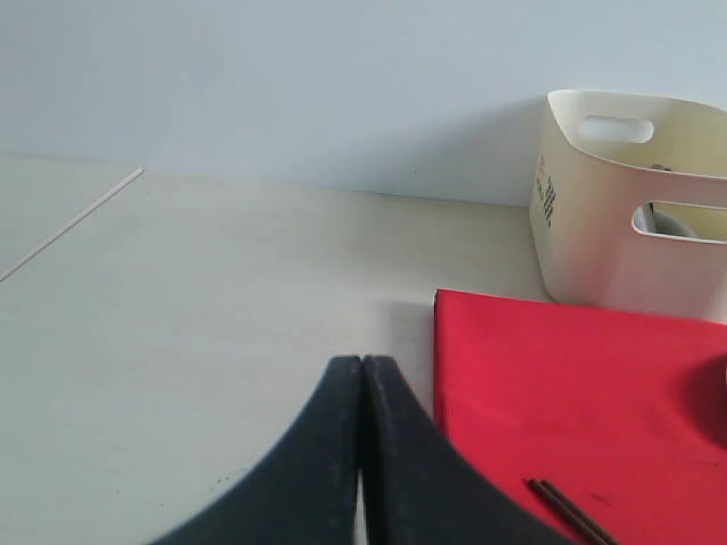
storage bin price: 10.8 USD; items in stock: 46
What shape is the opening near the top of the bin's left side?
It is an elongated slot with rounded ends.
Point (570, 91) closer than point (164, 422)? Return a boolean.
false
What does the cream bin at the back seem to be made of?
It looks like plastic.
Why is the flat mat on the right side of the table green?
The flat piece on the right is actually red, not green.
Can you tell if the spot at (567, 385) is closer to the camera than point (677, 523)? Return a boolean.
false
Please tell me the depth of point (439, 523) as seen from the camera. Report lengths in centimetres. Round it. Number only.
6
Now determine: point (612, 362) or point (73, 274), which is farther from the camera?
point (73, 274)
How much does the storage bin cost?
10.8 USD
